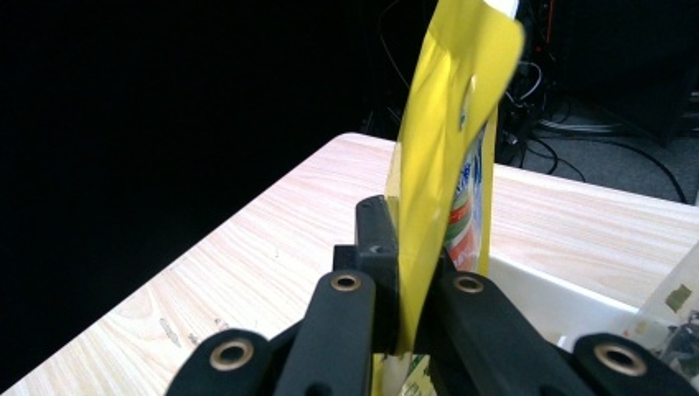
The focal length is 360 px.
Measure how much further back the spot at x=582, y=35 is relative to the spot at x=600, y=271. approx. 104.5 cm
What is the depth value of the spot at x=355, y=35? approx. 123.3 cm
Looking at this photo, would you say the spot at x=99, y=268 is nearer to the camera than the spot at x=625, y=167? Yes or no? yes
Say how much deeper the spot at x=93, y=183 sits than the spot at x=483, y=307. approx. 64.7 cm
How far does the spot at x=625, y=167 sit from the spot at x=99, y=268? approx. 162.1 cm
Can you measure the spot at x=582, y=35 to the spot at x=600, y=271? approx. 140.8 cm
